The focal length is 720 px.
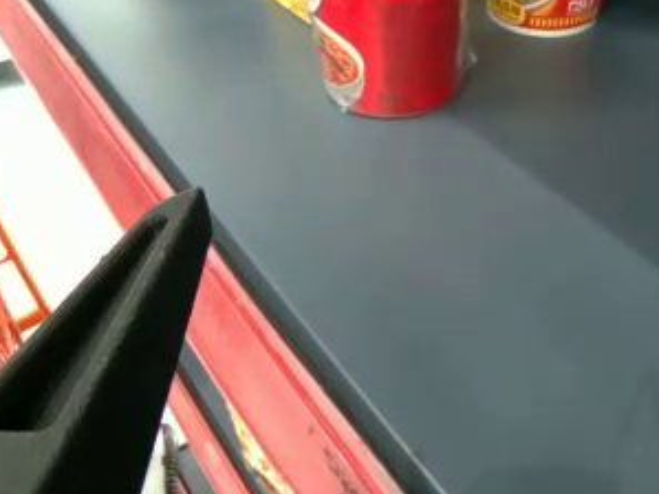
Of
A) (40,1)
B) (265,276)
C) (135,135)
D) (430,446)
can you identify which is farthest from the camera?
(40,1)

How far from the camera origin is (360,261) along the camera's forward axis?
0.906 ft

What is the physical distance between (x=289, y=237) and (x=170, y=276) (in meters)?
0.180

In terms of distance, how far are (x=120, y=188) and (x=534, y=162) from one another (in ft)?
0.651

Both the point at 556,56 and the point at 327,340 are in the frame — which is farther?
the point at 556,56

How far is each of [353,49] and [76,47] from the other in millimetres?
179

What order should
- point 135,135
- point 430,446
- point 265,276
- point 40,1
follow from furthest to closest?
point 40,1, point 135,135, point 265,276, point 430,446

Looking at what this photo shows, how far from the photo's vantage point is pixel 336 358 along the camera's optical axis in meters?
0.250

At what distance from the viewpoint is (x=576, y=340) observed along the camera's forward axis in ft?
0.789

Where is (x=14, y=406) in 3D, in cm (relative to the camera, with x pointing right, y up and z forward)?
(-3.5, -1.8, 8.7)

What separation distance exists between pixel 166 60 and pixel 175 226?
11.70 inches

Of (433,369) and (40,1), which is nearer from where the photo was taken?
(433,369)

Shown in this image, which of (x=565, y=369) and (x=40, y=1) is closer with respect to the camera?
(x=565, y=369)

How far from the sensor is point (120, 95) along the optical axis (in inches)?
14.80

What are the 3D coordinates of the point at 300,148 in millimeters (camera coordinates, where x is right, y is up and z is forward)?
(-12, 43, 325)

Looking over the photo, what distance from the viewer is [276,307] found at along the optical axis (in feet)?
0.899

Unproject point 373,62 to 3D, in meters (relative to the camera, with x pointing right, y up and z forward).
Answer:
(0.021, 0.083, 0.325)

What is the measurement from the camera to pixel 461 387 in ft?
0.769

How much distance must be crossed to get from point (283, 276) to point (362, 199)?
0.159 ft

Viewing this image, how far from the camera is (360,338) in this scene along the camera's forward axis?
254 millimetres

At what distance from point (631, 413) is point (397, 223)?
0.115 m

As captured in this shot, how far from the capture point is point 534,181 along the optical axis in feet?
0.977

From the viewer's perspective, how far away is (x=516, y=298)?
10.04 inches
